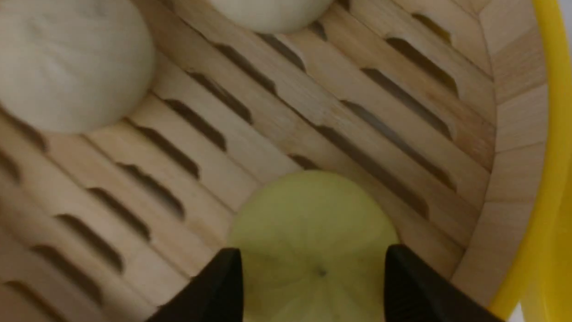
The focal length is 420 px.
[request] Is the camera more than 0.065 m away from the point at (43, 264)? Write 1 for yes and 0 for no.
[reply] 1
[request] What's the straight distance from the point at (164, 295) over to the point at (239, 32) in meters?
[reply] ~0.101 m
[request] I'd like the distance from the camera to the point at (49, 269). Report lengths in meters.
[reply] ~0.148 m
